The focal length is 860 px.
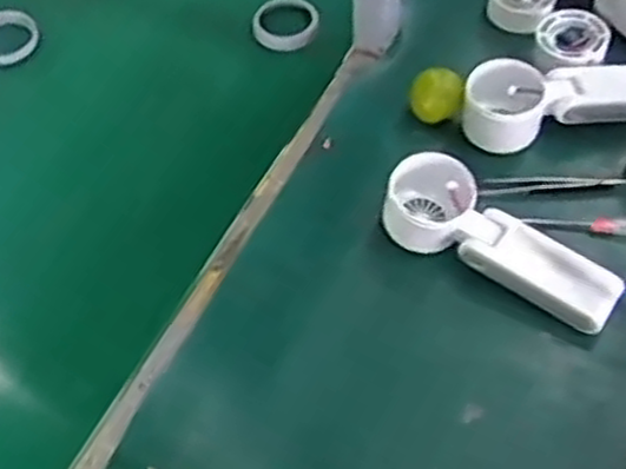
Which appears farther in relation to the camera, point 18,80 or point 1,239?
point 1,239

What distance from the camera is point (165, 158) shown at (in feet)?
3.313

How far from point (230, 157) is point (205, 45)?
0.492 ft

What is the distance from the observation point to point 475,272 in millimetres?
601

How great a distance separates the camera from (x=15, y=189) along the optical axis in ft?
3.303

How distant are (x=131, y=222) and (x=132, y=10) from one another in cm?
28.0

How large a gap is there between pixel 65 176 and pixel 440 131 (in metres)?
0.515

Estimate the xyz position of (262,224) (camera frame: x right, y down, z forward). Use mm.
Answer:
(-37, -7, 631)

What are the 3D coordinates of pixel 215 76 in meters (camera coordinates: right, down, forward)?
(-0.107, -0.173, 0.936)

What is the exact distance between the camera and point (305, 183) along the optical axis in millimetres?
661

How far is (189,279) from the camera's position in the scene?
1.101m

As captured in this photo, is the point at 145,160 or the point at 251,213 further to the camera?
the point at 145,160

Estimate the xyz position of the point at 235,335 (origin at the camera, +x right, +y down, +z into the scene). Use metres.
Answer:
(-0.053, 0.069, 0.583)

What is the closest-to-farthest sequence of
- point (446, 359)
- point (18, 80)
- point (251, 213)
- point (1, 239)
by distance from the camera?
point (446, 359)
point (251, 213)
point (18, 80)
point (1, 239)

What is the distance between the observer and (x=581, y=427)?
1.798ft

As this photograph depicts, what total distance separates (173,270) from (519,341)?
0.610m

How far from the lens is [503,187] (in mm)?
638

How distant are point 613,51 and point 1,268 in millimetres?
744

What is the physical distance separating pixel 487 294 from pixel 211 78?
46.3 cm

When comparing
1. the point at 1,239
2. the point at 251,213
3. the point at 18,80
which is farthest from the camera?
the point at 1,239

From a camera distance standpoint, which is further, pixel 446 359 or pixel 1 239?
pixel 1 239

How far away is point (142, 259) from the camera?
3.547 feet

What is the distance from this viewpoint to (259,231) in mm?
628
